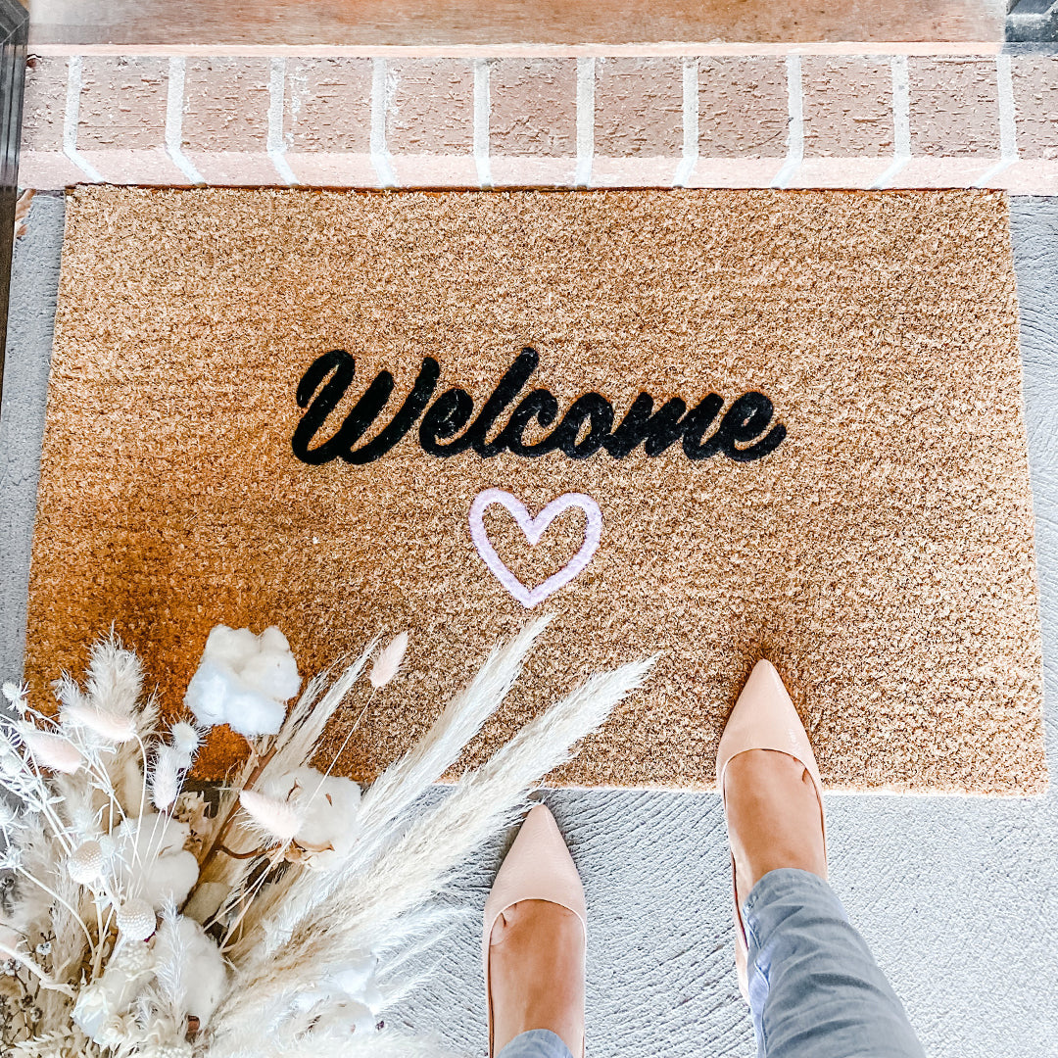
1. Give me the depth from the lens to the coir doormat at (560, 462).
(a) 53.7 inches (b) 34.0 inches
b
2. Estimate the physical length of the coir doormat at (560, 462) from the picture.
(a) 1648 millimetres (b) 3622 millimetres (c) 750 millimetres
c
